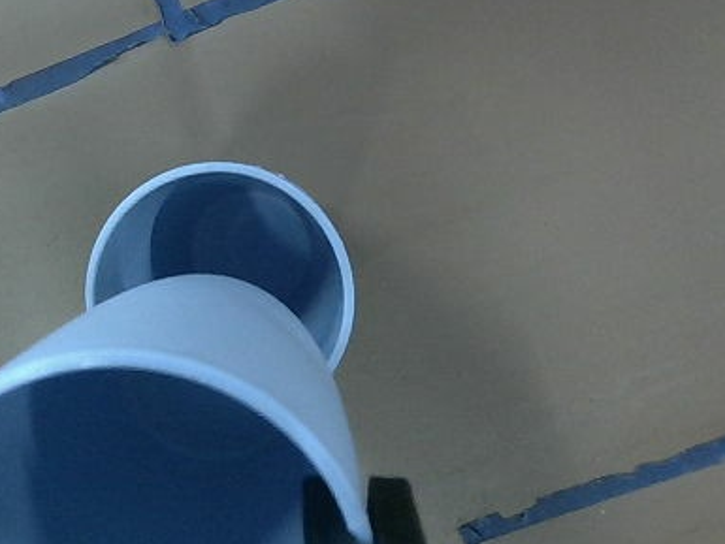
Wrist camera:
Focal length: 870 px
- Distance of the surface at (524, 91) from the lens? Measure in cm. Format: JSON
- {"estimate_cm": 34.0}
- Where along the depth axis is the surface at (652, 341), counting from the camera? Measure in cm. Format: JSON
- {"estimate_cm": 35.8}
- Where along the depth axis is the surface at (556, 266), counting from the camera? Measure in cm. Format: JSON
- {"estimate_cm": 35.3}
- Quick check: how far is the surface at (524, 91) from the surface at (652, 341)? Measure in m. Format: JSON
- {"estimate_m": 0.112}
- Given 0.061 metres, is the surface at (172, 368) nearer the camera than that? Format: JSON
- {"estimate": false}
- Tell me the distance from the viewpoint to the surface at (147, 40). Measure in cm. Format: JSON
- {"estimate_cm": 33.4}
